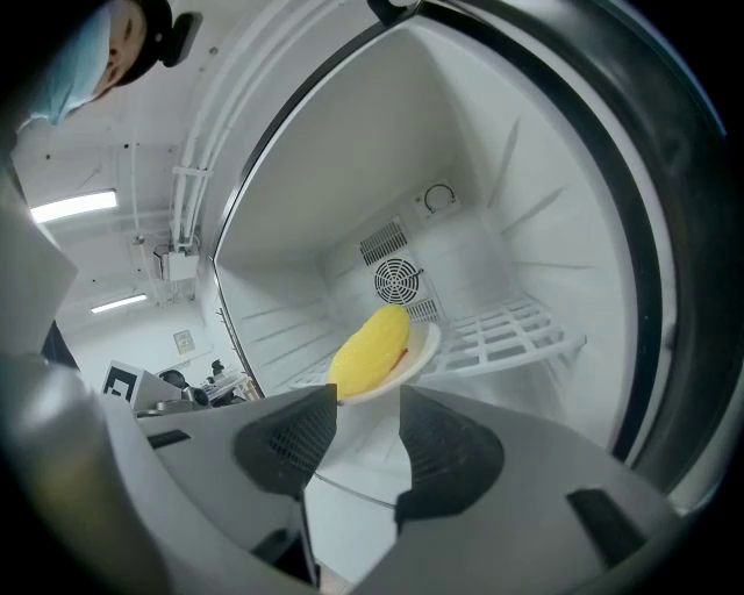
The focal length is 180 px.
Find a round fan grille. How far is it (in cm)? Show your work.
Position in the image: (396, 278)
Opposite edges: (374, 281), (417, 281)
Size in pixels = 417 − 374 = 43 px
Physical size ≈ 7.8 cm
Distance = focal length × physical size / size in pixels = 180 × 7.8 / 43 = 32.7 cm
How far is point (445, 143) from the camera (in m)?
0.164
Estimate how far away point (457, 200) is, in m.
0.227
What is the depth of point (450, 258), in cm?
25.3
